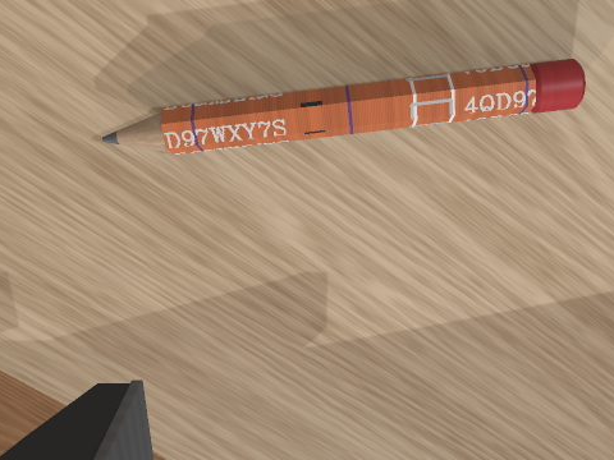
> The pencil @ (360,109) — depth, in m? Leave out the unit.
0.121
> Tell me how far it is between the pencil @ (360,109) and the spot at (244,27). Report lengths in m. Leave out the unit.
0.031
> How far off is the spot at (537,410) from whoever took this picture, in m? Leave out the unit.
0.164
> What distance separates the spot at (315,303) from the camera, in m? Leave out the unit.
0.151
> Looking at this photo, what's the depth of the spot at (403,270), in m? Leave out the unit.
0.147
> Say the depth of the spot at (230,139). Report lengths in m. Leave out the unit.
0.124
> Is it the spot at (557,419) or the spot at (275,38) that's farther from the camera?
spot at (557,419)
